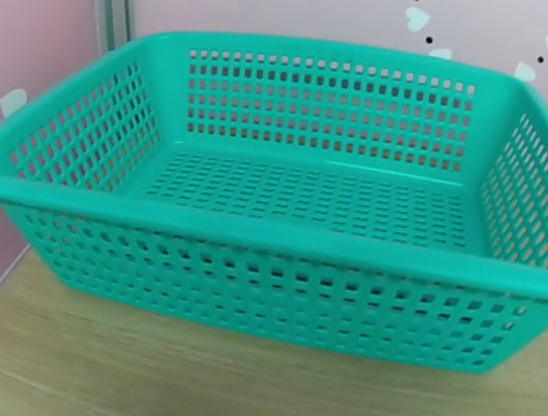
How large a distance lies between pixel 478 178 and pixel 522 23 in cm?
16.4

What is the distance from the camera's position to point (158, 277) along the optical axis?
222mm

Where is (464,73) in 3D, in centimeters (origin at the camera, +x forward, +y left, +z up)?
(33.0, -15.2, 11.0)

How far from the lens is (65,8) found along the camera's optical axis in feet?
1.194

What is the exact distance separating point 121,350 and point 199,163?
0.194m

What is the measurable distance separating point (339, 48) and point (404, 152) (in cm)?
10.4

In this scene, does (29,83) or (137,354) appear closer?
(137,354)

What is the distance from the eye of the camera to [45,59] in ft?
1.175

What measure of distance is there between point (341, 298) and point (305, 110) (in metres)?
0.227

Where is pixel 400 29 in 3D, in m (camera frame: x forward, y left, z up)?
(0.390, -0.117, 0.169)

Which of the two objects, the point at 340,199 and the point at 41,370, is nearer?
the point at 41,370

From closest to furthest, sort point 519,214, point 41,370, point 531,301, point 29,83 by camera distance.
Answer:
point 531,301 → point 41,370 → point 519,214 → point 29,83

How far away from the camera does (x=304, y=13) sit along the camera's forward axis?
15.91 inches

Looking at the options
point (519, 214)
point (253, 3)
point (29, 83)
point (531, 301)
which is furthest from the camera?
point (253, 3)

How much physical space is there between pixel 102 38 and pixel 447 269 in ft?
1.380

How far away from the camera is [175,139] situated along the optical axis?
41.7cm

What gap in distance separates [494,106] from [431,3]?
11.7cm

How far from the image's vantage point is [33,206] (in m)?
0.187

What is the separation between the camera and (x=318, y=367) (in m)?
0.230

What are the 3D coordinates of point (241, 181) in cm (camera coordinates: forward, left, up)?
(36.6, 2.6, 2.2)

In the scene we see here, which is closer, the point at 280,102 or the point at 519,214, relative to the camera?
the point at 519,214

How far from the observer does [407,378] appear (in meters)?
0.222

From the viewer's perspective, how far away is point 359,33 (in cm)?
40.3
